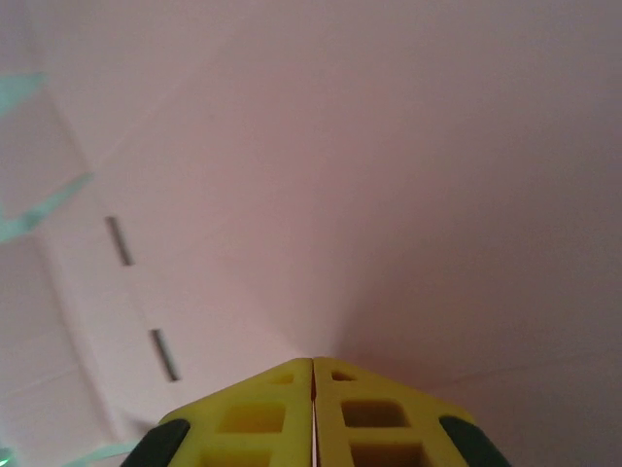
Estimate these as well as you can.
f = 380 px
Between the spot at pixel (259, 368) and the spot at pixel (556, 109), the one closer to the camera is the spot at pixel (556, 109).
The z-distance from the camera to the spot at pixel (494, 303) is 3.1 inches.
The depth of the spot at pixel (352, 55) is 3.4 inches.
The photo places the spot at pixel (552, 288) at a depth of 2.9 inches.
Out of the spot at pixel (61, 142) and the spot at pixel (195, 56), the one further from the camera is the spot at pixel (61, 142).
